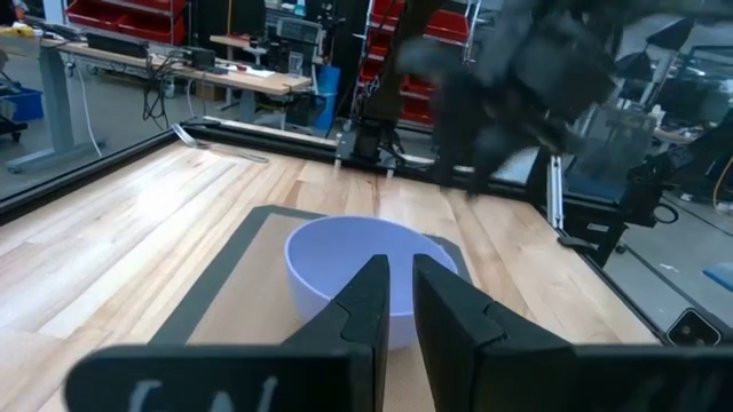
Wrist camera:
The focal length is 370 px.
Along the approach axis only, how far from the fingertips to the bowl at <332, 245> (mm)? Just the number. Answer: 239
left or right of the jaws: the bowl at <332, 245> Answer: left
